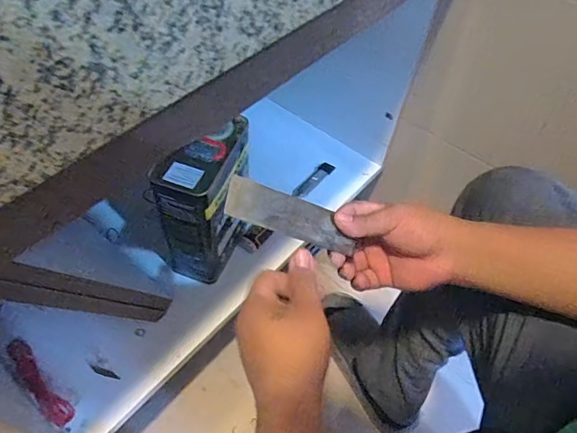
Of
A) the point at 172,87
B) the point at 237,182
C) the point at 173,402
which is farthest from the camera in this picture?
the point at 173,402

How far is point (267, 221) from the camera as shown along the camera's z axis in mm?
398

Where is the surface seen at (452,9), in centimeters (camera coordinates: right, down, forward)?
(25.7, -32.4, 68.3)

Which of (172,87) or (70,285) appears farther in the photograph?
(70,285)

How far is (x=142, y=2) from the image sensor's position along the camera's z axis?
24.3 cm

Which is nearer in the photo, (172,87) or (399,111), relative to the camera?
(172,87)

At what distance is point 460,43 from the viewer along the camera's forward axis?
0.733 meters

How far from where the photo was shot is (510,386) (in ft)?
1.374

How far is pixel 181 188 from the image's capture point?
58.5 cm

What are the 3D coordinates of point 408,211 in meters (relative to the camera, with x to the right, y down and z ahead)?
(0.115, -0.005, 0.417)

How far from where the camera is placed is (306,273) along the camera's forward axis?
14.69 inches

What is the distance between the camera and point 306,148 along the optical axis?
0.988m

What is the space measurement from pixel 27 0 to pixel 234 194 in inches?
8.61

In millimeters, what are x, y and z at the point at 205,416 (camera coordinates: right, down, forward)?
(-150, 364, 794)

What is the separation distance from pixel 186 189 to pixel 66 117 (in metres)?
0.337

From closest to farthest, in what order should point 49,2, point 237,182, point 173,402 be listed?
point 49,2 → point 237,182 → point 173,402

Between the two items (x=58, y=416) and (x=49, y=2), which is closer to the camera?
(x=49, y=2)

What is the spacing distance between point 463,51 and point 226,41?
571 mm

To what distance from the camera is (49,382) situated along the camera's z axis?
648 mm

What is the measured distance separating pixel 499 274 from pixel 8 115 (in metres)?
0.386

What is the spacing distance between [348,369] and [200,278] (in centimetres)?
33.4

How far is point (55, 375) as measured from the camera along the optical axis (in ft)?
2.146

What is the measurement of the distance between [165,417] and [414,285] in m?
0.586
